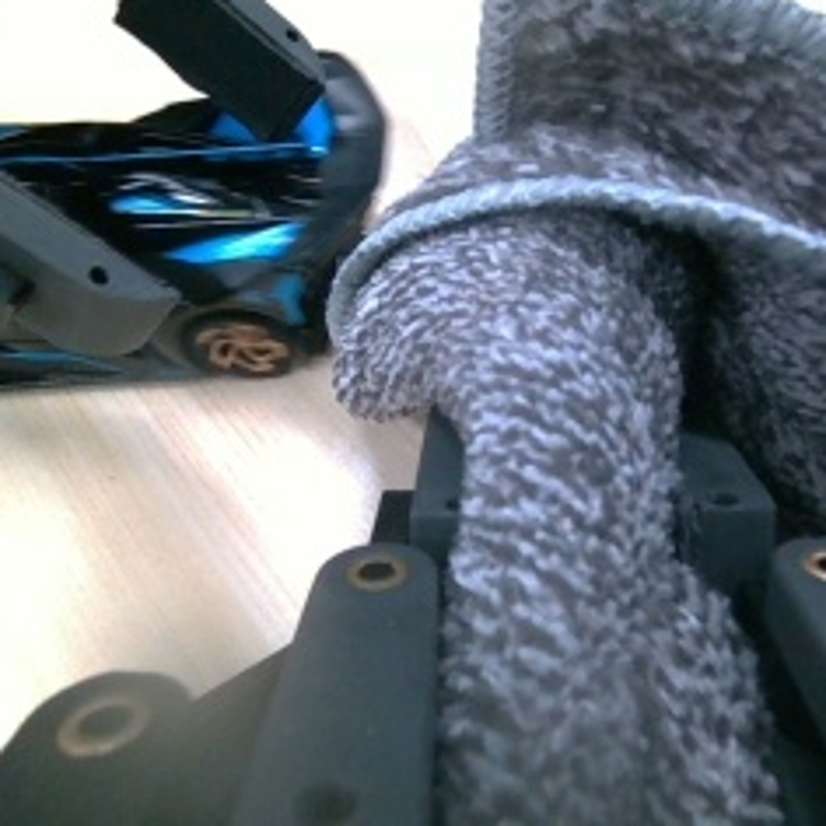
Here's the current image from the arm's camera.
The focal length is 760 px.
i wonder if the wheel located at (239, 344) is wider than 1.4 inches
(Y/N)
N.
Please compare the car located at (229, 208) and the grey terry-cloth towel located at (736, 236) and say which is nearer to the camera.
The grey terry-cloth towel.
